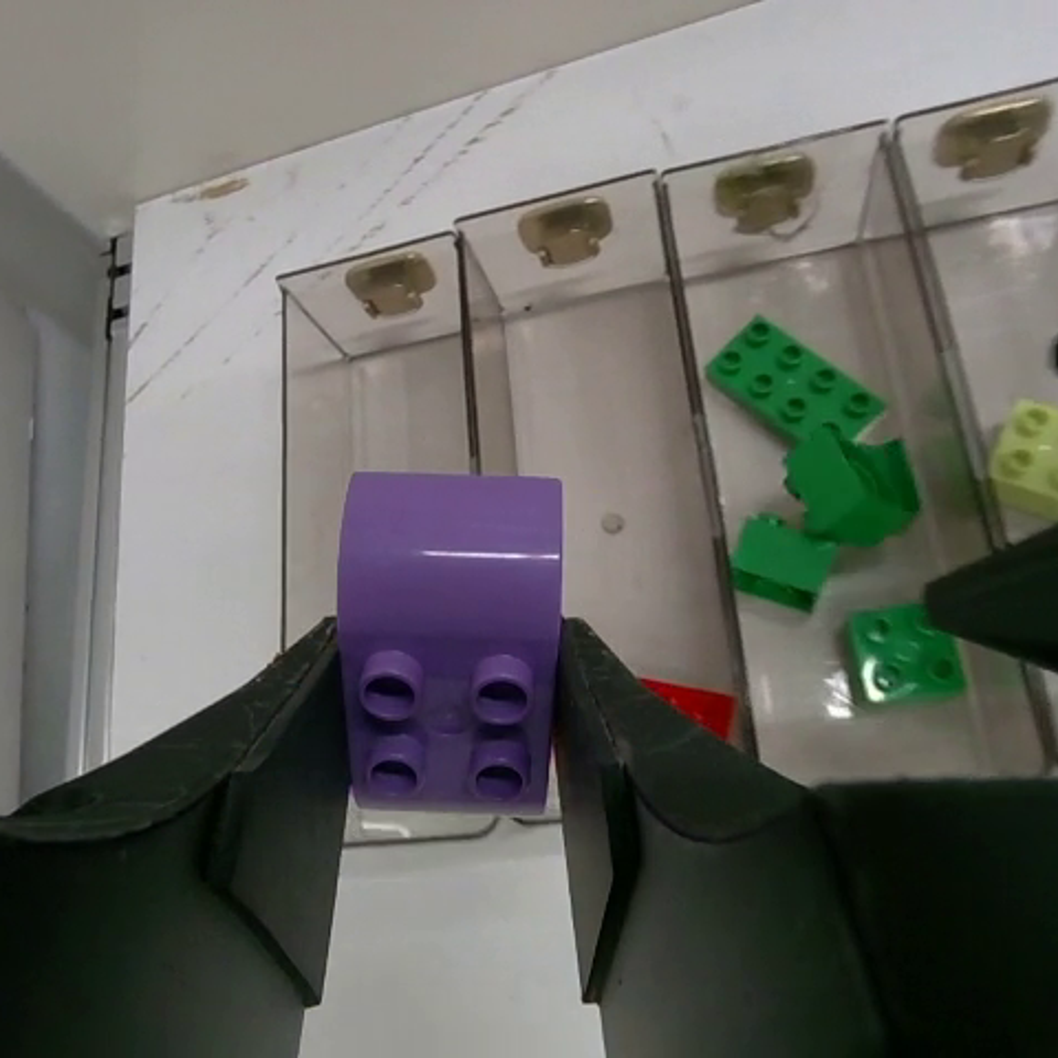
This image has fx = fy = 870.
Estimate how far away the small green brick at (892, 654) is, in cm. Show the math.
Real size ≈ 3.3 cm
Edges: (852, 658), (957, 648)
Size in the image = √((957 − 852)² + (658 − 648)²) = 105 px
Distance from the camera = focal length × real size ÷ size in the image = 870 × 3.3 ÷ 105 = 27.3 cm
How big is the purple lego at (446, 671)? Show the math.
Real size ≈ 5.3 cm
Edges: (442, 810), (452, 478)
Size in the image = √((452 − 442)² + (810 − 478)²) = 332 px
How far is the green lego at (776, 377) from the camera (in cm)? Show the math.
Real size ≈ 6.2 cm
Edges: (727, 343), (857, 434)
Size in the image = √((857 − 727)² + (434 − 343)²) = 159 px
Distance from the camera = focal length × real size ÷ size in the image = 870 × 6.2 ÷ 159 = 33.9 cm
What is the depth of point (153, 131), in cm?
44.1
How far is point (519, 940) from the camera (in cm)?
31.3
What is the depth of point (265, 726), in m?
0.095
